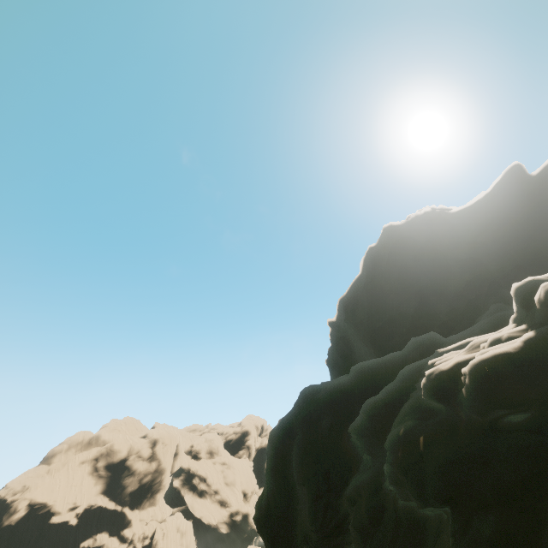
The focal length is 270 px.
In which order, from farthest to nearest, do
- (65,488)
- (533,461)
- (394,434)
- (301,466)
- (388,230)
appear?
(65,488)
(388,230)
(301,466)
(394,434)
(533,461)

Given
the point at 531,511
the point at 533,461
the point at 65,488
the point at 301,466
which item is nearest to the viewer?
the point at 531,511

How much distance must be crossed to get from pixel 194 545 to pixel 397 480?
3692 inches

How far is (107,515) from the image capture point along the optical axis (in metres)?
64.8

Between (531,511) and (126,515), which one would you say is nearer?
(531,511)

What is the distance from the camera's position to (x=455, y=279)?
3409 centimetres

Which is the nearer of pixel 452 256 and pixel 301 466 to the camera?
pixel 301 466

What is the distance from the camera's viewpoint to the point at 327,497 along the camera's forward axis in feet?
62.4

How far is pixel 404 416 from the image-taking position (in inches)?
477

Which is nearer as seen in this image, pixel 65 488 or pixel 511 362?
pixel 511 362

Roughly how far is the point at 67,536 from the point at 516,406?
9095 cm

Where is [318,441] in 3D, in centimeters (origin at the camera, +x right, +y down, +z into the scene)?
(346, 1289, 2109)

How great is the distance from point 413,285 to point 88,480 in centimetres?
8942

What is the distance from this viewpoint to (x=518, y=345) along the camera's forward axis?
8.45 metres

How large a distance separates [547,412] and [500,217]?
3452cm

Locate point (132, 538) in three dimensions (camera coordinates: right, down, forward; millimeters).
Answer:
(-32195, 60013, 62250)

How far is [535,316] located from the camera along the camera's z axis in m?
9.37

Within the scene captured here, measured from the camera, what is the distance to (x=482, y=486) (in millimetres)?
7566

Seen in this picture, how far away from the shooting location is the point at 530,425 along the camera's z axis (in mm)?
8203

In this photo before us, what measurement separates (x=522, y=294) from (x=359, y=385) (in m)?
15.1

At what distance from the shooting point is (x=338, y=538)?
19000 millimetres

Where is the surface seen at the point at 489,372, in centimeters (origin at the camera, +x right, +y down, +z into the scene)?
(656, 299, 834)

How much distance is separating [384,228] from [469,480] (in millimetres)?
38273
